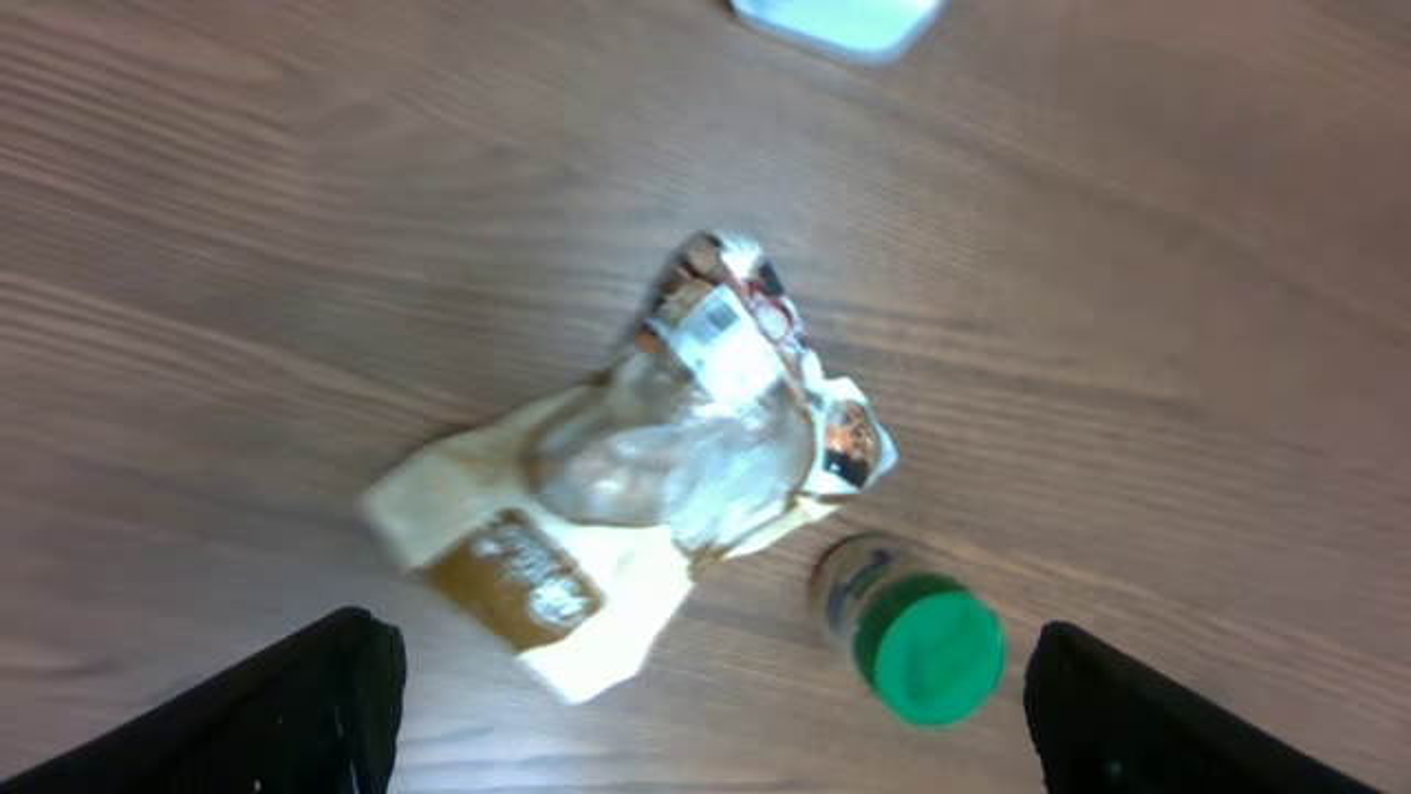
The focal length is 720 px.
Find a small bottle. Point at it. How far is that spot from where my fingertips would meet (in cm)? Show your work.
Where the fingertips would meet: at (701, 653), depth ≈ 9.5 cm
Small bottle: at (918, 631), depth ≈ 32.1 cm
Ahead = object depth − fingertip depth = 32.1 − 9.5 = 22.6 cm
Right of the fingertips ≈ 9.5 cm
Down from the fingertips ≈ 7.0 cm
Straight-line distance = √(ahead² + right² + down²) = √(22.6² + 9.5² + 7.0²) = 25.5 cm
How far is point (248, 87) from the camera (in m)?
0.31
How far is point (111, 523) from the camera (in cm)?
32.4
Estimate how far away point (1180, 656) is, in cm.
46.2
